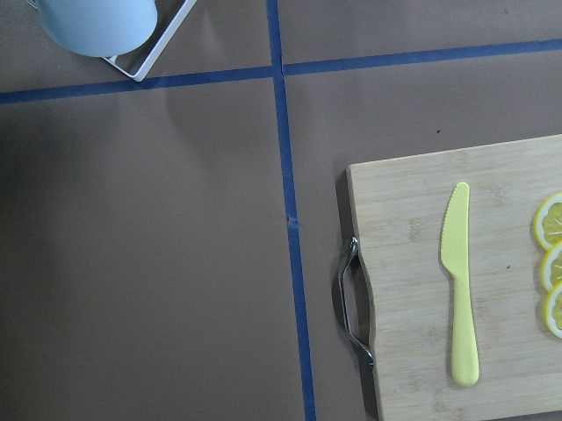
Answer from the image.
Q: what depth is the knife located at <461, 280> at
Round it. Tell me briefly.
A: The depth of the knife located at <461, 280> is 35 cm.
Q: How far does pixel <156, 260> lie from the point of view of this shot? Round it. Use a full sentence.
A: From the viewpoint of this photo, pixel <156, 260> is 37 cm away.
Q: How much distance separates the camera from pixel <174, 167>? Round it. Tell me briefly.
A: Looking through the camera, pixel <174, 167> is about 36 cm away.
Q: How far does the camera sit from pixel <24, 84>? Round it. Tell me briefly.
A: The z-distance from the camera to pixel <24, 84> is 36 cm.
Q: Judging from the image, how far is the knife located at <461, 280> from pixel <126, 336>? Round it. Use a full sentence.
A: The estimated distance from pixel <126, 336> to the knife located at <461, 280> is 30 cm.
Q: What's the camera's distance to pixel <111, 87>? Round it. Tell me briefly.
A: The depth at pixel <111, 87> is 36 cm.
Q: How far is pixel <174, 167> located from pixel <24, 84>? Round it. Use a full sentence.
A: The real-world distance between pixel <174, 167> and pixel <24, 84> is approximately 15 cm.
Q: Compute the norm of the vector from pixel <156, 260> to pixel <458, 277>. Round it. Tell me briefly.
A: Pixel <156, 260> and pixel <458, 277> are 27 cm apart.
